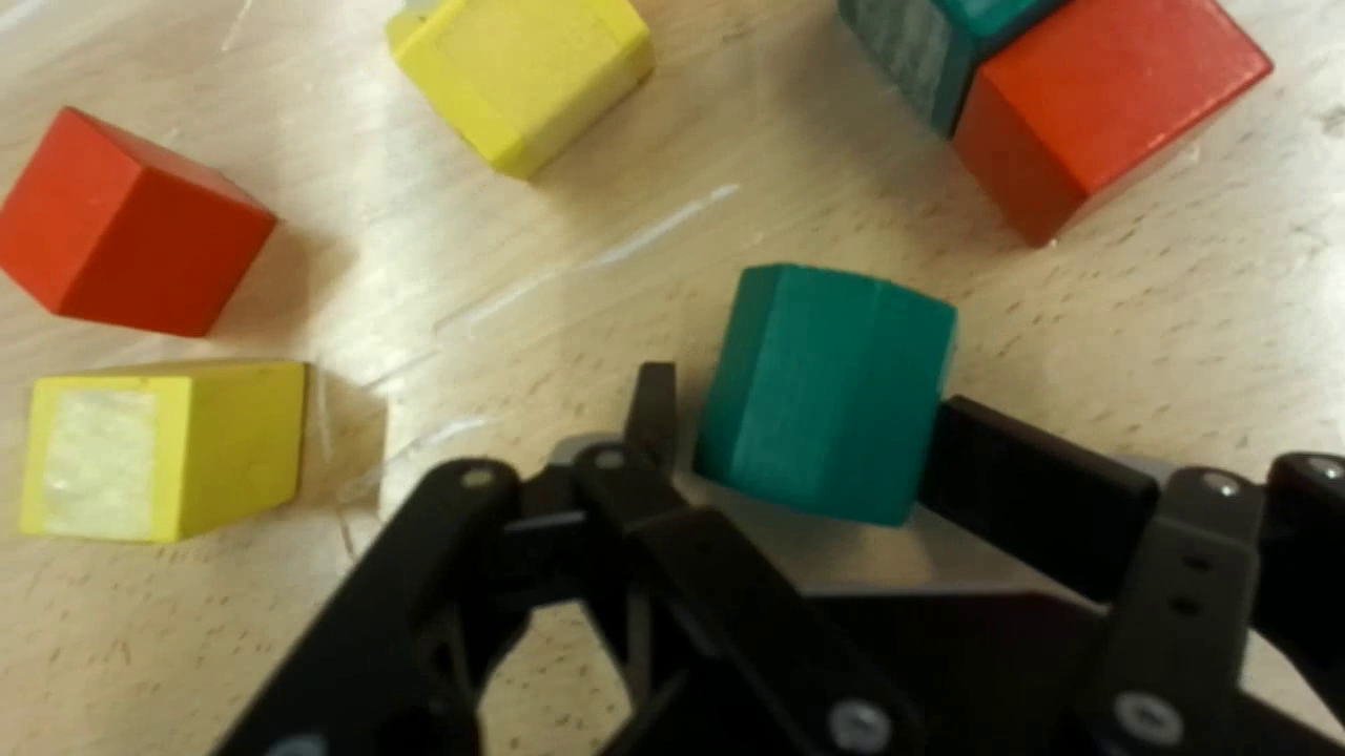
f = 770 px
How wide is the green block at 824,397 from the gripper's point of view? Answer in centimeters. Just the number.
4.0
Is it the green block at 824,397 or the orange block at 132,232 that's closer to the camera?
green block
